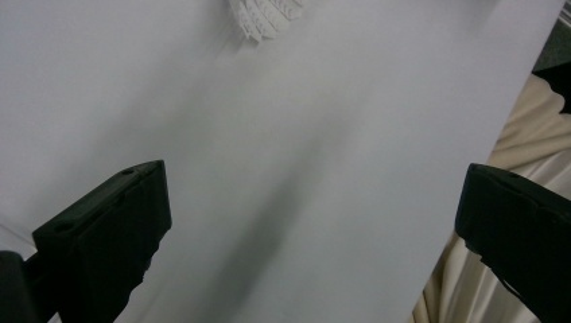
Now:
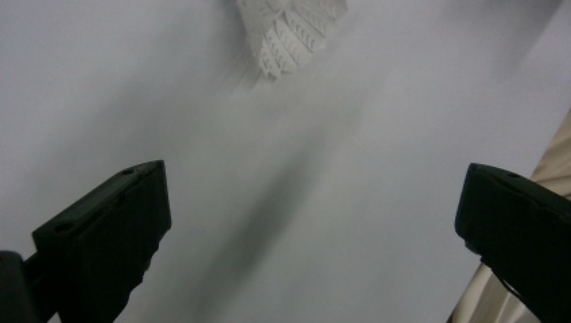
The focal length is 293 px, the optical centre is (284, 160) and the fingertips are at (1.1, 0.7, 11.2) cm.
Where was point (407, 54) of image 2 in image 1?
[378, 22]
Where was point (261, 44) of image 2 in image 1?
[242, 11]
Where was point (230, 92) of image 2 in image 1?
[216, 55]
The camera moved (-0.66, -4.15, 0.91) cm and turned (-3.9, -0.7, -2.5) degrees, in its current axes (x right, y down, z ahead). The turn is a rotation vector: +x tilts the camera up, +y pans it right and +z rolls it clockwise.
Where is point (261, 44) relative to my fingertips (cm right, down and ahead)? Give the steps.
Match in image 1: (242, 11)
Lens distortion: small
With the camera's turn undone = (242, 11) rotated by (3.9, 0.7, 2.5) degrees = (251, -16)
Parallax in y = -16 - 44 = -60 px
Pixels from centre = -16 - 160 = -176 px
Depth = (focal length · move down - pixels from centre · move ahead) / parallax = (293 · (-4.15) - (-176) · 0.91) / (-60) = (-1215.95 - (-160.16)) / (-60) = -1055.79 / (-60) = 17.6 cm
Right of the camera = (x - centre x) · depth / focal length = (261 - 284) · 17.6 / 293 = -1.4 cm
Down from the camera = (y - centre y) · depth / focal length = (44 - 160) · 17.6 / 293 = -7.0 cm
From the fingertips = (right, down, depth) - fingertips = (-1.4, -7.0, 17.6) - (1.1, 0.7, 11.2) = (-2.5, -7.7, 6.4) cm
Between the fingers? no
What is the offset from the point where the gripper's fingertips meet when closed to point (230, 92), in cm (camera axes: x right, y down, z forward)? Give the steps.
Match in image 1: (216, 55)
Lens distortion: small
With the camera's turn undone = (216, 55) rotated by (3.9, 0.7, 2.5) degrees = (223, 29)
Parallax in y = 29 - 92 = -63 px
Pixels from centre = 29 - 160 = -131 px
Depth = (focal length · move down - pixels from centre · move ahead) / parallax = (293 · (-4.15) - (-131) · 0.91) / (-63) = (-1215.95 - (-119.21)) / (-63) = -1096.74 / (-63) = 17.4 cm
Right of the camera = (x - centre x) · depth / focal length = (230 - 284) · 17.4 / 293 = -3.2 cm
Down from the camera = (y - centre y) · depth / focal length = (92 - 160) · 17.4 / 293 = -4.0 cm
From the fingertips = (right, down, depth) - fingertips = (-3.2, -4.0, 17.4) - (1.1, 0.7, 11.2) = (-4.3, -4.7, 6.2) cm
Between the fingers? no
